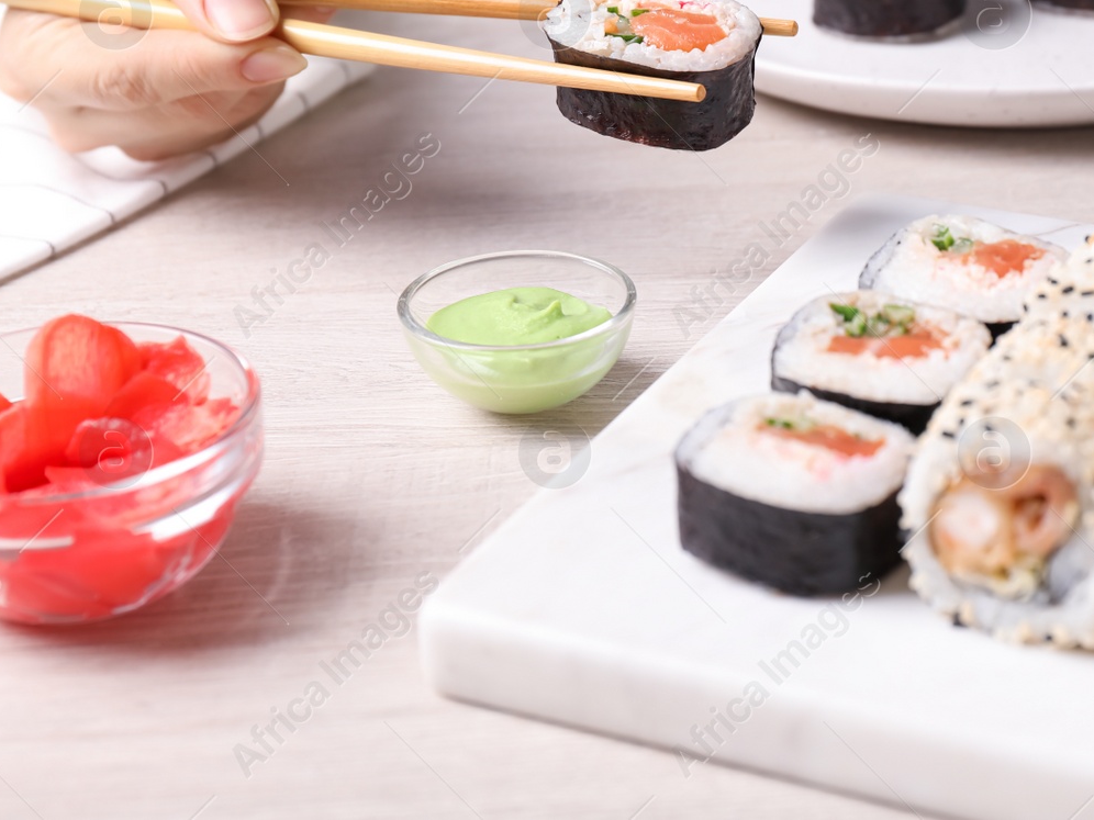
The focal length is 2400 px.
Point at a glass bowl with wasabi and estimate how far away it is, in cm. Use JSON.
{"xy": [517, 327], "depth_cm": 58.8}
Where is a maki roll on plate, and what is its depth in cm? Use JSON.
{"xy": [792, 492], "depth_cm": 51.2}
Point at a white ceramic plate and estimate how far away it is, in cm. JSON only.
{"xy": [1000, 38], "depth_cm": 77.3}
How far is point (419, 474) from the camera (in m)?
0.570
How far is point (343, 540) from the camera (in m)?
0.547
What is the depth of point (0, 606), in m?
0.513
